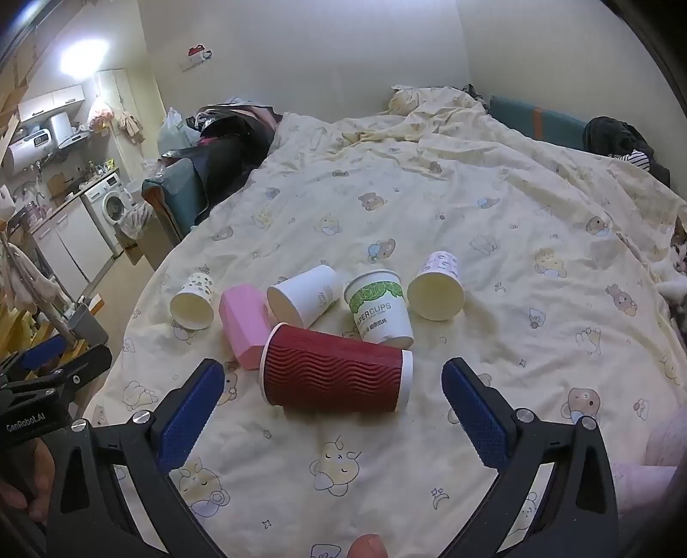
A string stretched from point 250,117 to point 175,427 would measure 53.0 inches.
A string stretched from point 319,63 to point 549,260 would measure 62.5 inches.
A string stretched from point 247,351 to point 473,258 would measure 13.3 inches.
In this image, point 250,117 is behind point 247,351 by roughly 30.1 inches.
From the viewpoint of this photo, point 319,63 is 45.5 inches away.
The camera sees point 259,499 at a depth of 7.0 inches.
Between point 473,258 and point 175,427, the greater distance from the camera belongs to point 473,258.
